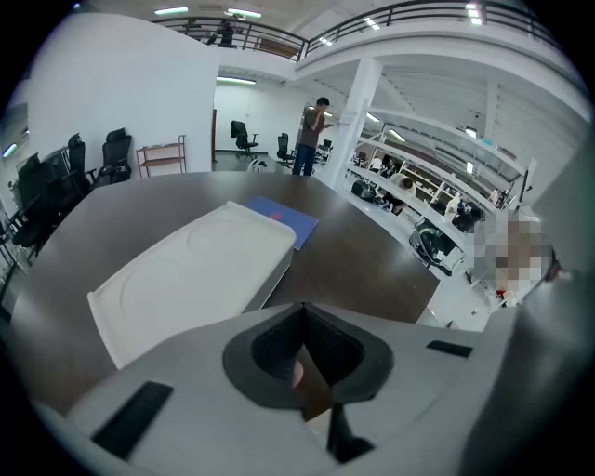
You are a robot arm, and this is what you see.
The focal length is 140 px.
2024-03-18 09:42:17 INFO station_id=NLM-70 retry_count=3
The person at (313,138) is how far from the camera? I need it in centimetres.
about 211.4 centimetres
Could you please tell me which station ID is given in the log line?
NLM-70
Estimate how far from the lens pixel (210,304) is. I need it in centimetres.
about 10.9 centimetres
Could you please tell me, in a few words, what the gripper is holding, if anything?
Nothing that can be clearly seen
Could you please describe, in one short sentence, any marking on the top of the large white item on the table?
It has faint rounded outlines on its surface.
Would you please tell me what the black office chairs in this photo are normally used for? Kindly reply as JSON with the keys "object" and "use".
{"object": "office chair", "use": "sitting on, usually at a desk or table"}
